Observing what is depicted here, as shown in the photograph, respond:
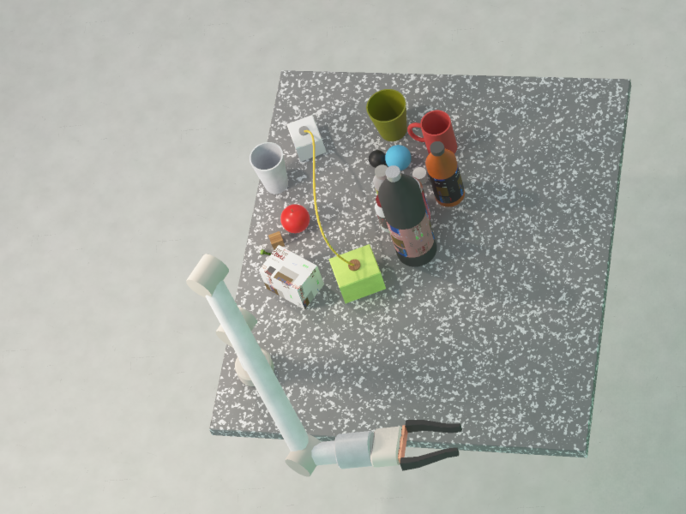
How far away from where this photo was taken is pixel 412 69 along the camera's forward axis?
21.955 ft

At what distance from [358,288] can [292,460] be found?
46.4 cm

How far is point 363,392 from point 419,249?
331 mm

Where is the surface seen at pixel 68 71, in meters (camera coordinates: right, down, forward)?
(-0.755, -0.510, 6.902)

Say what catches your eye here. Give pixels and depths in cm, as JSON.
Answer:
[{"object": "ball", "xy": [376, 158], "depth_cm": 547.5}, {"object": "block", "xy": [276, 240], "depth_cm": 543.0}]

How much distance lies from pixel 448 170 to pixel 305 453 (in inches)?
27.86

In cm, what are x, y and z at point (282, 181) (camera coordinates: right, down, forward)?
(-13.2, -16.6, 548.6)

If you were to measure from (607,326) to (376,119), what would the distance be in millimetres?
996

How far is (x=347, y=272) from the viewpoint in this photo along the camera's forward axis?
5.301 m

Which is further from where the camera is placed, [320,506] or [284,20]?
[284,20]

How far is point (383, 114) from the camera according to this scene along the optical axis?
5544 millimetres

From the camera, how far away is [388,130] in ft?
17.993

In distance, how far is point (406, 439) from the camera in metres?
5.026

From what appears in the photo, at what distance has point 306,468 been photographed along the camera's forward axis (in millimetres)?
5022

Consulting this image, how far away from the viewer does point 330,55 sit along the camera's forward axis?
676.6 cm

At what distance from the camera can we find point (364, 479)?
609.7 cm

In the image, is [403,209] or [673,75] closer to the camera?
[403,209]

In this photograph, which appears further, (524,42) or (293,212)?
(524,42)
